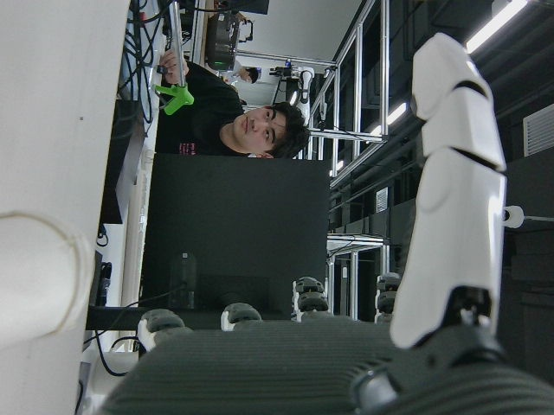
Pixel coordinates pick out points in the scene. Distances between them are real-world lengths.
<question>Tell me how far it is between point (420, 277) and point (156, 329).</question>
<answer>Roughly 15.8 centimetres.</answer>
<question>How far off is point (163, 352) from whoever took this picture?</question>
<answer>Roughly 9.0 centimetres.</answer>
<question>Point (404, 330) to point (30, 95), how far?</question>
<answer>Roughly 34.1 centimetres.</answer>
